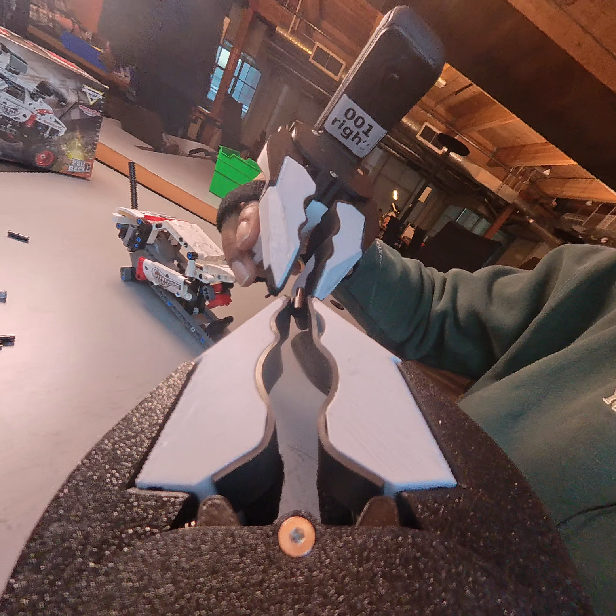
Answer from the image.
- Estimate how far from the lens the point at (402, 311) is.
(A) 664 millimetres
(B) 403 millimetres
(C) 244 millimetres
(D) 1094 millimetres
- (B)
- Camera-to-point at (21, 360) range?
(A) 338 millimetres
(B) 213 millimetres
(C) 536 millimetres
(D) 134 millimetres
- (B)
- which one is more distant the point at (451, 488) or the point at (509, 78)
(A) the point at (509, 78)
(B) the point at (451, 488)
- (A)
